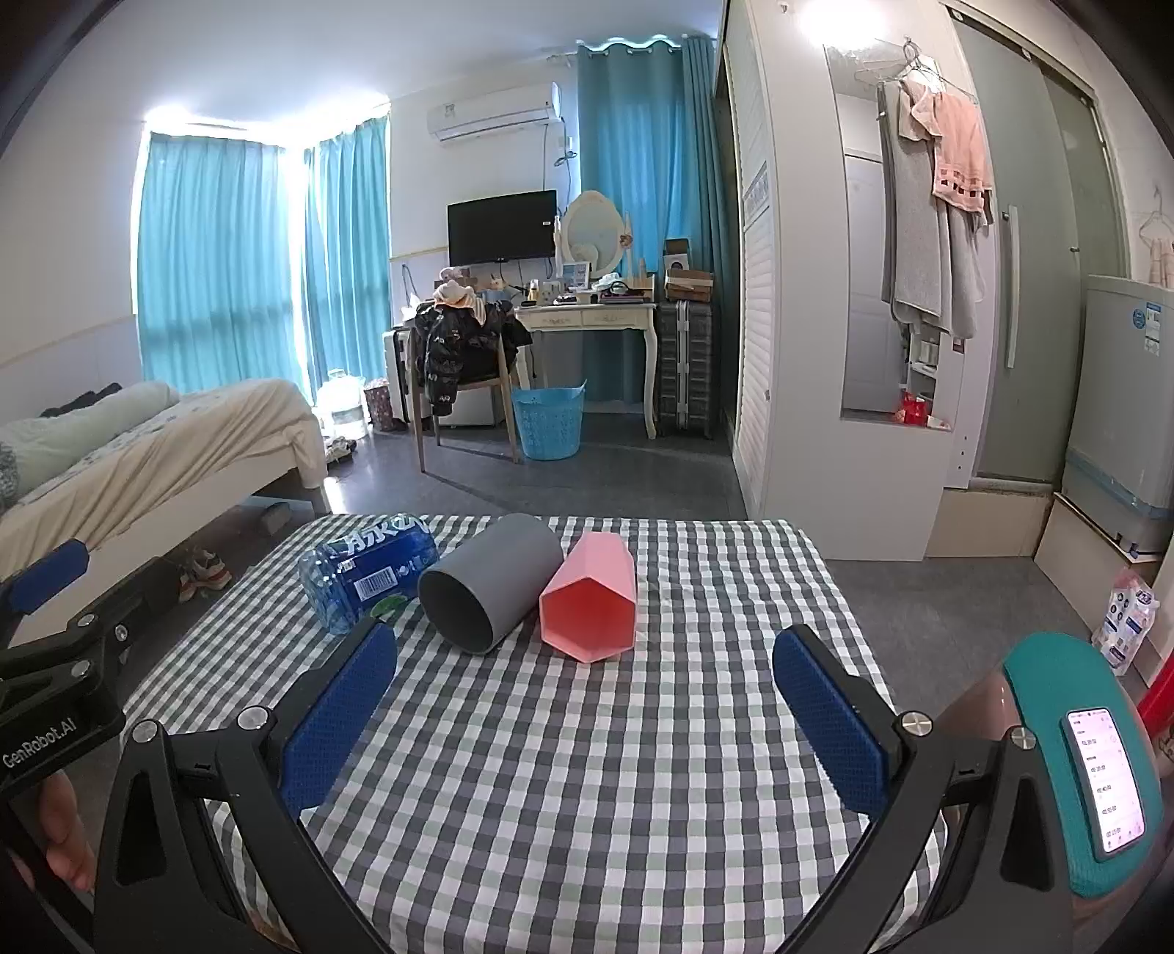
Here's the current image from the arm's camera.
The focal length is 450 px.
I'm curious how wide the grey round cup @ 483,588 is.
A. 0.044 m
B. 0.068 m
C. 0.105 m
B
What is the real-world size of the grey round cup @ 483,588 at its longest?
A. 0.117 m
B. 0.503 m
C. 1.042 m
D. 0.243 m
A
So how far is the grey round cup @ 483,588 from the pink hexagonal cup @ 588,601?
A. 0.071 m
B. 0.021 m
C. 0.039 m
A
